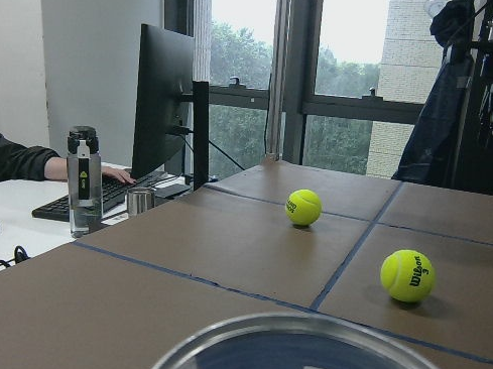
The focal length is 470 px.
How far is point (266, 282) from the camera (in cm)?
64.8
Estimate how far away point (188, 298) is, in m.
0.591
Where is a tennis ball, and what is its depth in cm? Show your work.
Pixel: (407, 274)
Endpoints: (380, 276), (435, 276)
Apparent size = 435 − 380 = 55 px
Actual size ≈ 6.7 cm
Distance = focal length × actual size ÷ apparent size = 470 × 6.7 ÷ 55 = 57.3 cm
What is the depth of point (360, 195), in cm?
112.8
